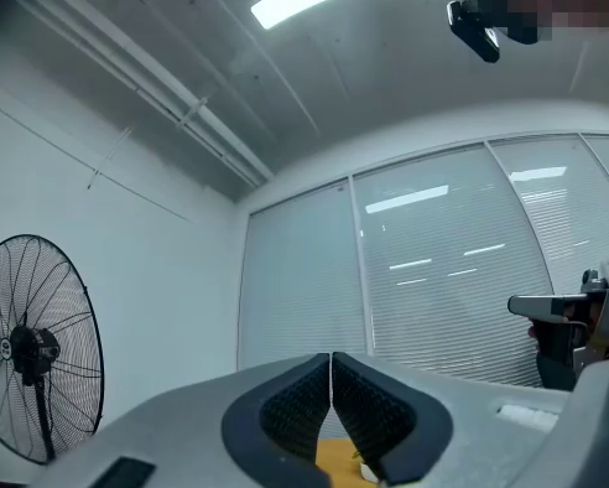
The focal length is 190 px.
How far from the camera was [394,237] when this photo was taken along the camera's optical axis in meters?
1.102

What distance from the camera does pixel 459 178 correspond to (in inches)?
38.92

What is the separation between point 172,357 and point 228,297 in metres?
0.695

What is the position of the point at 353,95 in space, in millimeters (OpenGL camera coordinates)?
(518, 1776, -1871)

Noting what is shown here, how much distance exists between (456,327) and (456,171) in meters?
1.048

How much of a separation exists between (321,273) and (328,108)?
2002mm

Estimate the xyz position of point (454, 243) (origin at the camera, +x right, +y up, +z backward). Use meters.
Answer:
(0.872, 0.017, -0.884)

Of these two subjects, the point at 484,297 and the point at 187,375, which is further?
the point at 187,375

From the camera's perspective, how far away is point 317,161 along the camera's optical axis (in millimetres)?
1745

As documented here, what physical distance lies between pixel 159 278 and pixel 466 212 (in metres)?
2.188

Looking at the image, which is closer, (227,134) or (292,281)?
(292,281)

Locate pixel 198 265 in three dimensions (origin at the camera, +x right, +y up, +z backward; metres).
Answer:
(-0.945, -0.180, -1.583)

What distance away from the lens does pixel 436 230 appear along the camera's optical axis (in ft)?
3.184

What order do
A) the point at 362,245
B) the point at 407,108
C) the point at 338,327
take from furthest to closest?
1. the point at 407,108
2. the point at 362,245
3. the point at 338,327

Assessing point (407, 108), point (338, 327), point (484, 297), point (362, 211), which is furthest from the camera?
point (407, 108)

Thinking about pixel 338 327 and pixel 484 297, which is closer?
pixel 484 297

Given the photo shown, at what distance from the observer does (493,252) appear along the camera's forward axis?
2.431 ft

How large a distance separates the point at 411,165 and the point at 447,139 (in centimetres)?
39.2

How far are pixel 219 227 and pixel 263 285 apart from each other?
84.5cm

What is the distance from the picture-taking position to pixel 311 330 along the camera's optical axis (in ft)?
3.801

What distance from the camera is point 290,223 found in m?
1.630

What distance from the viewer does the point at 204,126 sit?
57.52 inches

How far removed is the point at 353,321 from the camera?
3.399 ft
